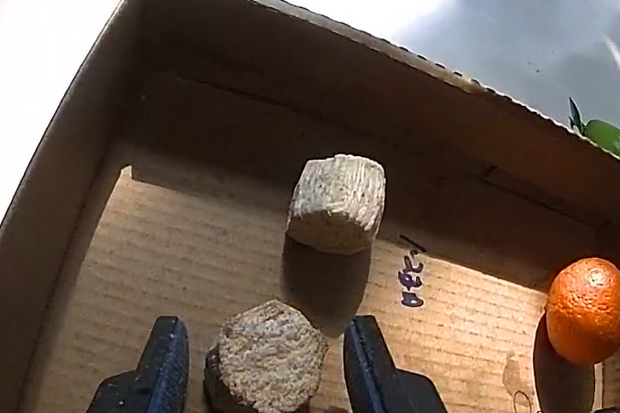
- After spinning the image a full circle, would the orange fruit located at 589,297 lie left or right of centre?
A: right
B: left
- A
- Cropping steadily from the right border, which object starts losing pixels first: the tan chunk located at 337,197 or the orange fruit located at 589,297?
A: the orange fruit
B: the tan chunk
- A
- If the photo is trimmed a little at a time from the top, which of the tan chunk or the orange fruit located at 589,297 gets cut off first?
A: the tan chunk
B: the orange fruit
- A
